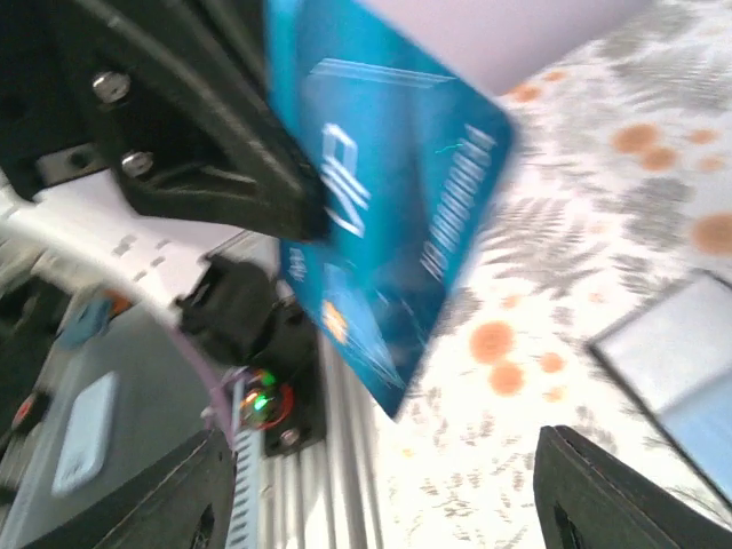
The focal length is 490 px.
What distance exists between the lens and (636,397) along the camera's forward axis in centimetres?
33.0

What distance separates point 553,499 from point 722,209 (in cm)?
39.3

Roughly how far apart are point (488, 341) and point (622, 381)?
11.3 cm

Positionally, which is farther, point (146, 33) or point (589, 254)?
point (589, 254)

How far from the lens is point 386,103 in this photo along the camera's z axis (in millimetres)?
70

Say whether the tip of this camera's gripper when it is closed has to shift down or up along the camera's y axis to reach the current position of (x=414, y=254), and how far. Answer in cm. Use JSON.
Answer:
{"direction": "up", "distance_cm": 3.8}

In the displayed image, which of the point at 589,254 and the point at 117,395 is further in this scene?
the point at 117,395

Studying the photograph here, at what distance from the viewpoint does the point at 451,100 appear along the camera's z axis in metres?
0.06

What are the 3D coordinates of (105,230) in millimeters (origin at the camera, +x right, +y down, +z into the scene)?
(-217, -37, 414)

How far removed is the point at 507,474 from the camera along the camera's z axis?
347mm

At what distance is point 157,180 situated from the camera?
0.13 meters

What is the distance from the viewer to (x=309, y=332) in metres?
0.53

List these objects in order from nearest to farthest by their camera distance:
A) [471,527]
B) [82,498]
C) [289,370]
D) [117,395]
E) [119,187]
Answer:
1. [119,187]
2. [471,527]
3. [289,370]
4. [82,498]
5. [117,395]

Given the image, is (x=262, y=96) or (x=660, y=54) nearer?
(x=262, y=96)

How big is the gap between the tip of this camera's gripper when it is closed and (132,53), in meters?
0.10

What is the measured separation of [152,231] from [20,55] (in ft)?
1.08

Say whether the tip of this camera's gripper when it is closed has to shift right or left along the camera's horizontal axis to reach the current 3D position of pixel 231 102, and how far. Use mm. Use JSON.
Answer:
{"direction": "left", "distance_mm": 30}

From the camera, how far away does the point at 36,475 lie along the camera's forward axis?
66.1 centimetres

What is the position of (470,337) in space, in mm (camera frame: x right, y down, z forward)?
(94, 57, 436)

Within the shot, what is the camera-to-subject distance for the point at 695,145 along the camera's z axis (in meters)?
0.43

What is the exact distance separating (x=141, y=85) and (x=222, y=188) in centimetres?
3.3

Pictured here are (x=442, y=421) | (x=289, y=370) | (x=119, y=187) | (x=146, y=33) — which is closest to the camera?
(x=146, y=33)

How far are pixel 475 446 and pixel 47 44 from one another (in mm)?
354

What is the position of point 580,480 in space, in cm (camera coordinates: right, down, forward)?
(3.3, 3.2, 7.4)

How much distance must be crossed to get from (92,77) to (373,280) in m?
0.08

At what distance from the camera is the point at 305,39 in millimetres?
79

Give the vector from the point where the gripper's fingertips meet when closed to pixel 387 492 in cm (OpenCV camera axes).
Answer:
(1.2, 13.9, 29.3)
